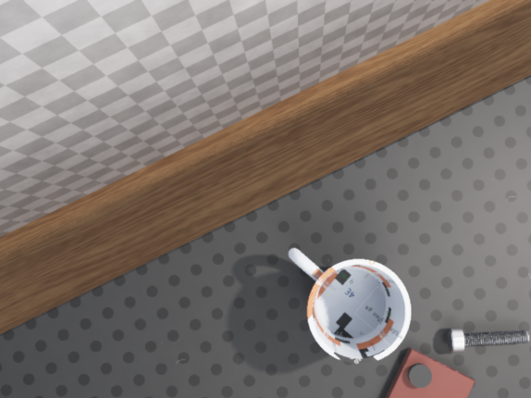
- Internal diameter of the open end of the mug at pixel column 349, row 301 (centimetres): 7.4 centimeters
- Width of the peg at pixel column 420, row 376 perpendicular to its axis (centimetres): 2.1 centimeters
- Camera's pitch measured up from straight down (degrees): 7°
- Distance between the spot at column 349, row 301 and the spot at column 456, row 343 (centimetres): 10.3 centimeters
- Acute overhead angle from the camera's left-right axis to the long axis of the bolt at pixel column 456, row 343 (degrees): 2°
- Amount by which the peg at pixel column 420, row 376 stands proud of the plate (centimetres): 0.8 centimeters
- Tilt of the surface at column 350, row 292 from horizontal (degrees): 0°
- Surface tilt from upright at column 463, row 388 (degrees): 90°
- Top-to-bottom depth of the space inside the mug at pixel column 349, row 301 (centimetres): 7.9 centimeters
